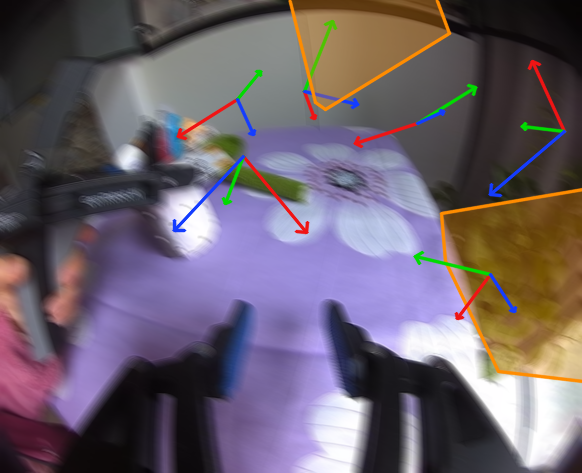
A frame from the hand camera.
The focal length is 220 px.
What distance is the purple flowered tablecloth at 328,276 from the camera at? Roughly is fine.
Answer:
About 7 inches from the camera.
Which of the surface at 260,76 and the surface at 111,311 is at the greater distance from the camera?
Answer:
Farther: the surface at 260,76
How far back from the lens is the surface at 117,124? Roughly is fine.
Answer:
I'd estimate 21 inches.
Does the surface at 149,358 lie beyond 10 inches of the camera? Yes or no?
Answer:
no
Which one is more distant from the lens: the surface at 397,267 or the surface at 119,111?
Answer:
Farther: the surface at 119,111
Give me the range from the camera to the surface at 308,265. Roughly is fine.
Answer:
The camera is 8 inches from the surface at 308,265.
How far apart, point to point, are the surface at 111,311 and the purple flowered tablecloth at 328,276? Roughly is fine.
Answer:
Approximately 9 inches.
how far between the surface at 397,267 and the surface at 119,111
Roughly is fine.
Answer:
Close to 35 inches.
